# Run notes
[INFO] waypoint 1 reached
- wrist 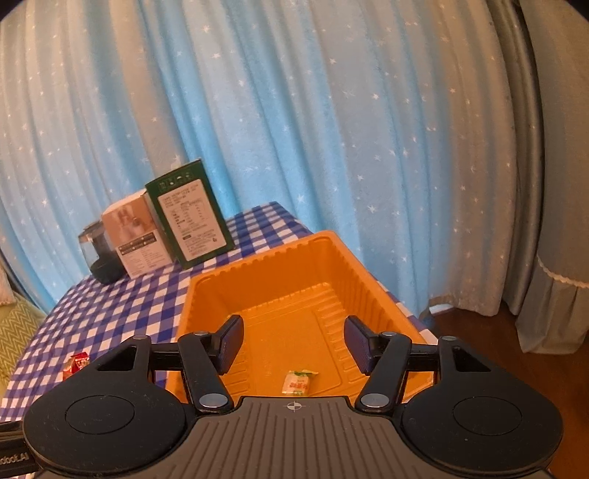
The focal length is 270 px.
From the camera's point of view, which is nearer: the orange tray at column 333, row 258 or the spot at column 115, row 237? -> The orange tray at column 333, row 258
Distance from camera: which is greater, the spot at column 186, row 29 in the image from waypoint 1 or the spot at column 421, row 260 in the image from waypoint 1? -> The spot at column 421, row 260 in the image from waypoint 1
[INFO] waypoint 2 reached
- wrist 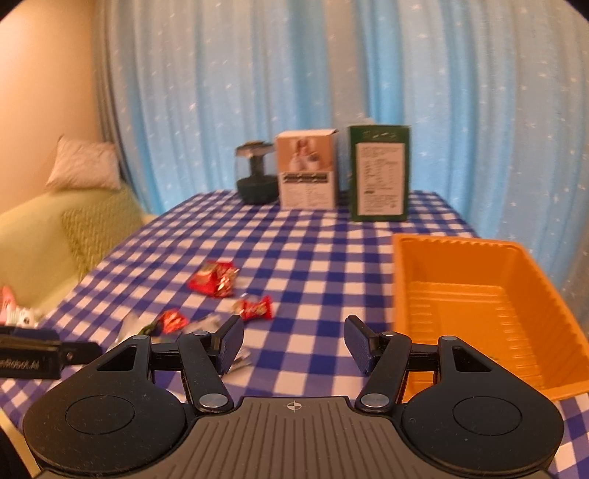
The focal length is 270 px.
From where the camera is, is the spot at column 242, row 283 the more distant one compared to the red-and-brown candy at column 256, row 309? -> Yes
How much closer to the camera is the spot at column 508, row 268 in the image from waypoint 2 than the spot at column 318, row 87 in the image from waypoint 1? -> 371 millimetres
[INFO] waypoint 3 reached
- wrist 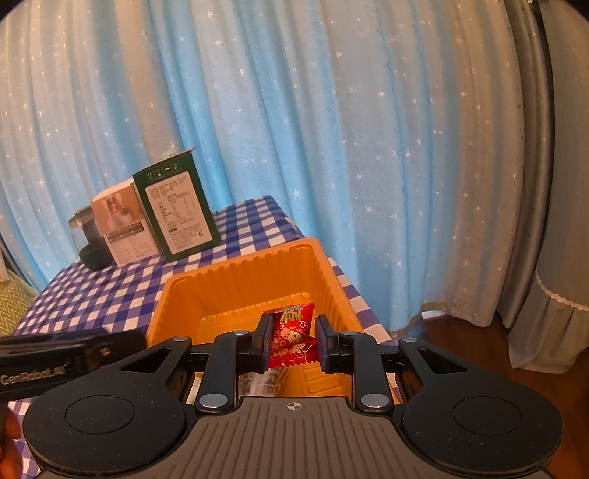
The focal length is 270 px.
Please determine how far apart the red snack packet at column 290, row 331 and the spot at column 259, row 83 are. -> 736 millimetres
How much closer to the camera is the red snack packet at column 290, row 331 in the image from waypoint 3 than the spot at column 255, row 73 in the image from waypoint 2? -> 685 millimetres
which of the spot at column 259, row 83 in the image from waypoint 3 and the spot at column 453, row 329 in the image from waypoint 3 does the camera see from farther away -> The spot at column 453, row 329 in the image from waypoint 3
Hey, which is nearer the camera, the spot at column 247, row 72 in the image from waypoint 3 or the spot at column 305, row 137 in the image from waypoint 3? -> The spot at column 247, row 72 in the image from waypoint 3
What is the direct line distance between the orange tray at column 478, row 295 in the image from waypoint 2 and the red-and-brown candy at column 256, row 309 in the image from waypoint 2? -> 307 millimetres
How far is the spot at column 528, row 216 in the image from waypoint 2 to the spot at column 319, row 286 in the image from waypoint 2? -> 759 millimetres
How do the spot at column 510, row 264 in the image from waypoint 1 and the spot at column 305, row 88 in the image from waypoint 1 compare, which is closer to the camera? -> The spot at column 305, row 88 in the image from waypoint 1
